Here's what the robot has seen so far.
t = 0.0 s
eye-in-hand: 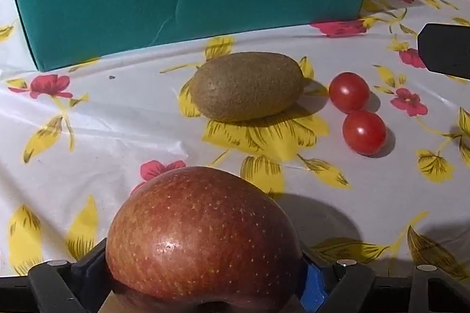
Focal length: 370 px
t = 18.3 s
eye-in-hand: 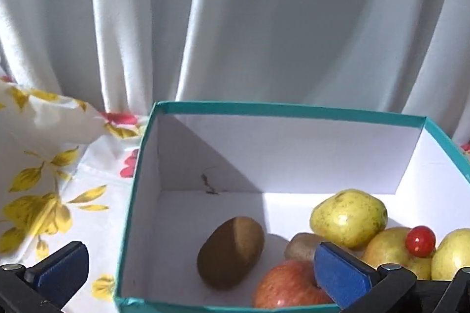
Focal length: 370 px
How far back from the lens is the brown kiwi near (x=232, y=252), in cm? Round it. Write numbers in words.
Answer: Twenty-eight centimetres.
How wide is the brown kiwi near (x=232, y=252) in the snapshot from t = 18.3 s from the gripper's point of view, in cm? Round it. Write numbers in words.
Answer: Four centimetres.
